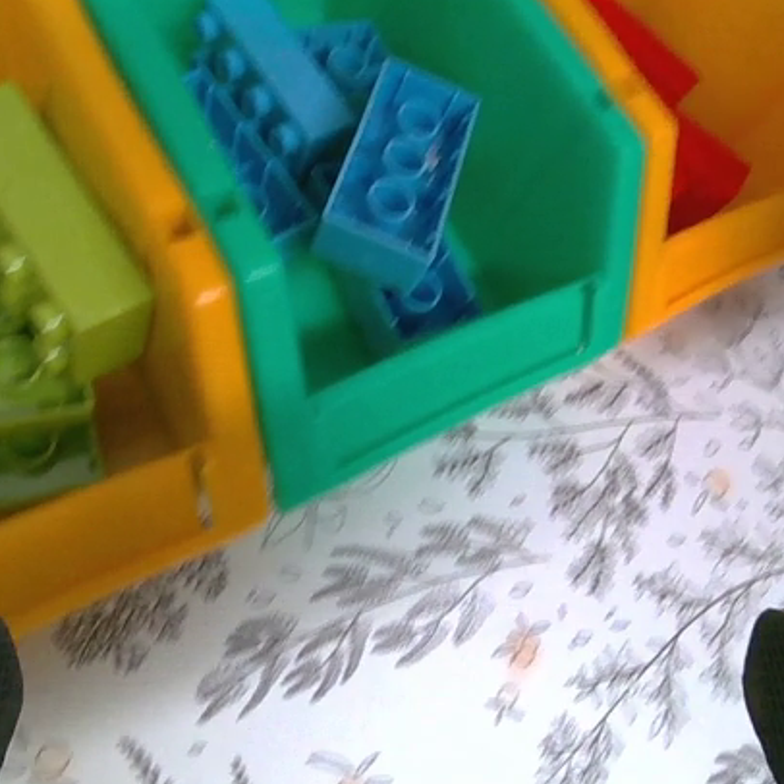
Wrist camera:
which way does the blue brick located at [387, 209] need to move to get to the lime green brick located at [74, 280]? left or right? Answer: left
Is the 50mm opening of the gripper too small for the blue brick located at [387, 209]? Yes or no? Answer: No.
